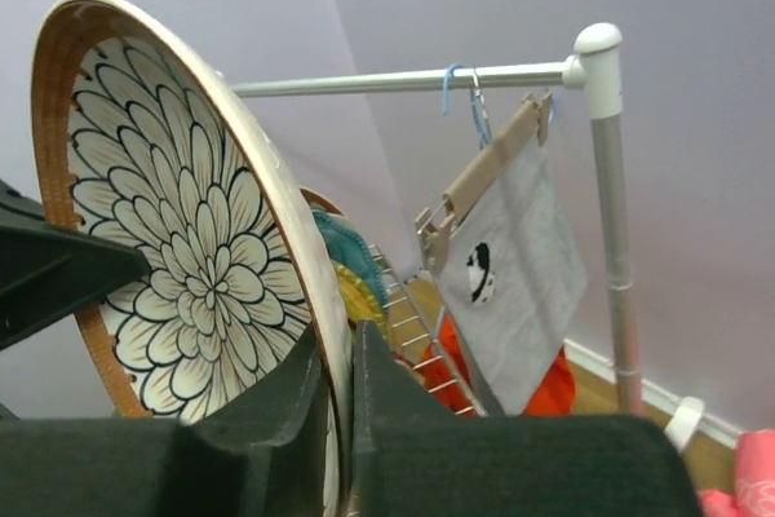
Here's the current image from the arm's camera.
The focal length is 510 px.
the depth move for the floral plate at [156, 163] to reach the clothes rail at [589, 73], relative to the camera, is farther
Moving the clothes rail at [589, 73] over to the floral plate at [156, 163] requires a horizontal shift in the frame to the left.
Considering only the image's vertical axis, the way the clothes rail at [589, 73] lies from the floral plate at [156, 163] is up.
